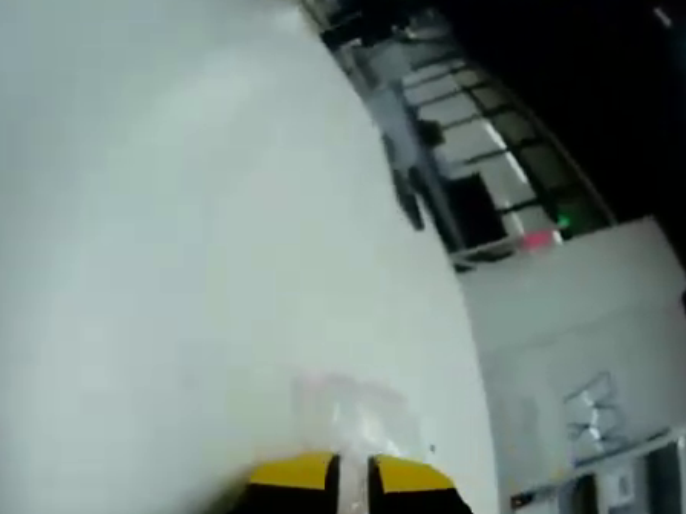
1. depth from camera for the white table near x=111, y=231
7.1 cm
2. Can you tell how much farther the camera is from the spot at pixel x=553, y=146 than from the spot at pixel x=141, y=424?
319.8 cm
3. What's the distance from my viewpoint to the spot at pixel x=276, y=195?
15.8 cm
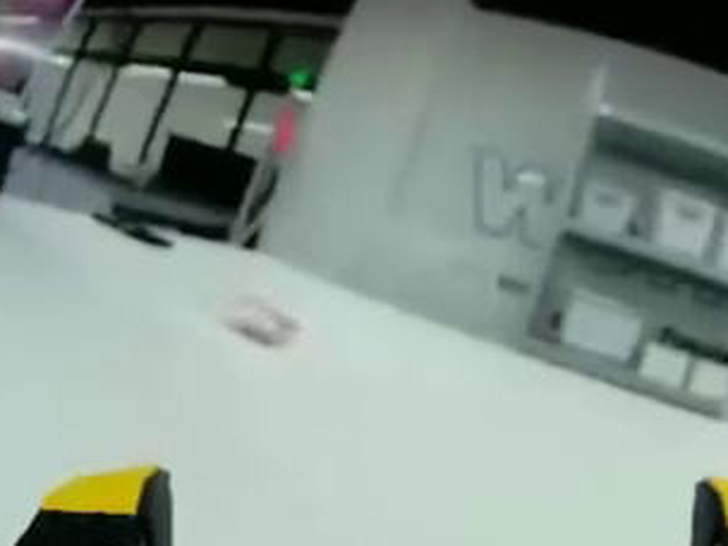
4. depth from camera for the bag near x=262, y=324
50.8 cm
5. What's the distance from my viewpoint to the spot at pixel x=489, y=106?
288.9 cm
